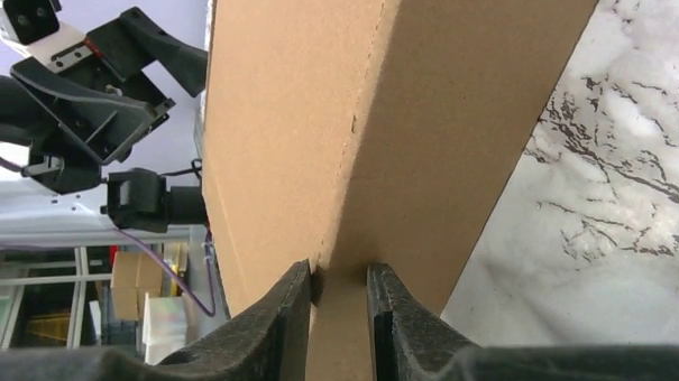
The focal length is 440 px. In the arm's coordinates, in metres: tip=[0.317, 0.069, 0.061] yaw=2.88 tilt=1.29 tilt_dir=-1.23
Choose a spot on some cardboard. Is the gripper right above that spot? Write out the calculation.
Cardboard: at (385, 74)
Spot straight below the gripper: (347, 269)
Error right in the image: about 0.044 m
Error up in the image: about 0.052 m
Image right, in the arm's axes = (cos(yaw), sin(yaw)) = (cos(2.88), sin(2.88)) = (-0.966, 0.259)
Image up, in the arm's axes = (-sin(yaw), cos(yaw)) = (-0.259, -0.966)
Move = error right * image right + error up * image up = 0.044 * (-0.966, 0.259) + 0.052 * (-0.259, -0.966) = (-0.056, -0.039) m
New position = tip + move = (0.317, 0.069) + (-0.056, -0.039) = (0.261, 0.030) m
Distance to move = sqrt((-0.056)^2 + (-0.039)^2) = 0.068 m
Lined up (within 0.02 m)? 0.068 >= 0.02, so no
